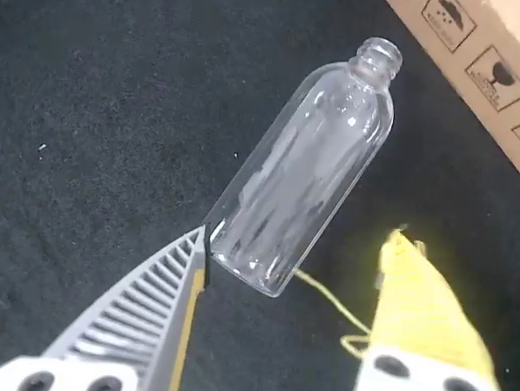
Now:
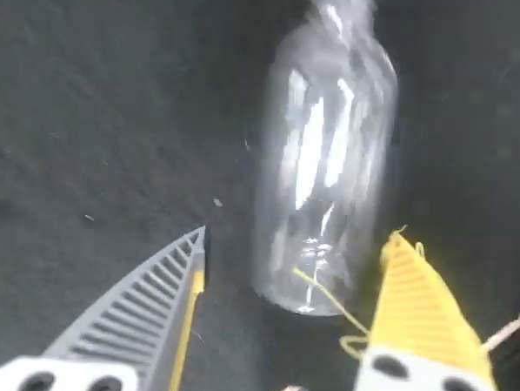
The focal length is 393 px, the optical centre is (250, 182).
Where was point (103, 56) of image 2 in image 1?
[243, 343]
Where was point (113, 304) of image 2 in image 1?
on the gripper
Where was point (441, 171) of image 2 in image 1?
out of view
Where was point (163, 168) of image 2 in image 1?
out of view
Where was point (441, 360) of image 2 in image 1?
on the gripper
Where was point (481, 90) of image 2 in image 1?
out of view
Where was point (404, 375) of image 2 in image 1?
on the gripper
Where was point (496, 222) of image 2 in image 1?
out of view
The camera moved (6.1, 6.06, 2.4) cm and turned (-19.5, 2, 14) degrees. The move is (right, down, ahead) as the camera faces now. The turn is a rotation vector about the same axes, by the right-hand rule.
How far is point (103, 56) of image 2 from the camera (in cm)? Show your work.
Match in image 1: (243, 343)
Lens distortion: small
Without the rotation = (243, 343) rotated by (19.5, -2, -14) degrees = (251, 201)
Disparity in x = 251 - 103 = 148 px
Pixels from centre = 251 - 250 = 1 px
Depth = (focal length * move right - pixels from centre * move ahead) / disparity = (393 * 6.1 - 1 * 2.4) / 148 = (2397.3 - 2.4) / 148 = 2394.9 / 148 = 16.2 cm
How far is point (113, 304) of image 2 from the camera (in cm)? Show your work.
Match in image 1: it moves with the camera, so can't triangulate
Estimated depth ~ 9.2 cm
